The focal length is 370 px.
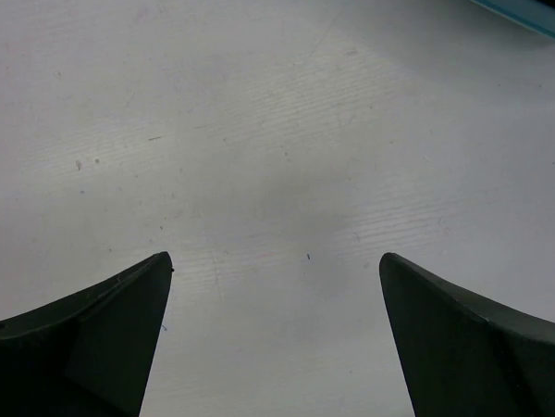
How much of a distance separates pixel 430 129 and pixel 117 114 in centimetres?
22.1

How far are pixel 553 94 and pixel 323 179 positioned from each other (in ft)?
0.53

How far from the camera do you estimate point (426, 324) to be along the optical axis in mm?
103

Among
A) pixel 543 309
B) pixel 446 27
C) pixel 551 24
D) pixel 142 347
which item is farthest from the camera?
pixel 543 309

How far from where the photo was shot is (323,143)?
0.842 ft

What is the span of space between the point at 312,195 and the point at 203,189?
0.08 m

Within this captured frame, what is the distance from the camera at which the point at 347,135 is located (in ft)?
0.83

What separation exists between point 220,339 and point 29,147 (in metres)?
0.21

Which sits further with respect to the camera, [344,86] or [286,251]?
[286,251]

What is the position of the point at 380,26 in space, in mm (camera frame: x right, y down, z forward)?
(68, -120, 242)

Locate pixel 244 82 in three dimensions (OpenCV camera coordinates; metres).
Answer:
(-0.023, -0.087, 0.254)

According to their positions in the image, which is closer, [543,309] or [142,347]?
[142,347]

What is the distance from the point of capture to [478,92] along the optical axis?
24.4 centimetres

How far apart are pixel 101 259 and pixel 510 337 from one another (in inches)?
11.16

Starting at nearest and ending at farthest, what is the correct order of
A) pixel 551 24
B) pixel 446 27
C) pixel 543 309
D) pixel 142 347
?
pixel 142 347
pixel 551 24
pixel 446 27
pixel 543 309

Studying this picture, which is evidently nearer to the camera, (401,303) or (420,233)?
(401,303)

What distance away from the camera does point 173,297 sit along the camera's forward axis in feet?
0.93

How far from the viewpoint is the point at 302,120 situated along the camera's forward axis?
255 mm

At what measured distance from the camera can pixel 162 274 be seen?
138 mm

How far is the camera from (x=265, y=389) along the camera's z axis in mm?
292

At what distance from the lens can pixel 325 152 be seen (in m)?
0.26

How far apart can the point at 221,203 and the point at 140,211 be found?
6.3 cm

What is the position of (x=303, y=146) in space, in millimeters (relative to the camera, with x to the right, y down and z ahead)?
(19, -43, 258)
